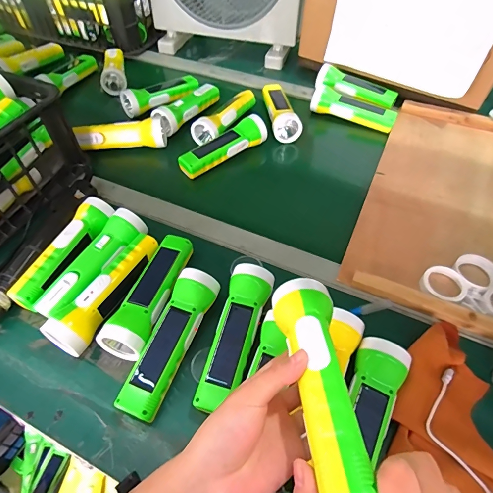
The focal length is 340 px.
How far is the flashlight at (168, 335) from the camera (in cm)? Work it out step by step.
Endpoints: (206, 272), (132, 416)
True size: about 18.8 cm
Size in pixels = sqrt((206 - 132)^2 + (416 - 272)^2) = 162 px
Distance from the camera = focal length * true size / size in pixels = 340 * 18.8 / 162 = 39.5 cm
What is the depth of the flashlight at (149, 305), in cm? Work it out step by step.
Endpoints: (175, 235), (114, 355)
True size: about 17.3 cm
Size in pixels = sqrt((175 - 114)^2 + (355 - 235)^2) = 135 px
Distance from the camera = focal length * true size / size in pixels = 340 * 17.3 / 135 = 43.6 cm
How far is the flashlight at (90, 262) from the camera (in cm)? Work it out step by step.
Endpoints: (34, 310), (137, 216)
True size: about 18.6 cm
Size in pixels = sqrt((137 - 34)^2 + (310 - 216)^2) = 139 px
Distance from the camera = focal length * true size / size in pixels = 340 * 18.6 / 139 = 45.5 cm
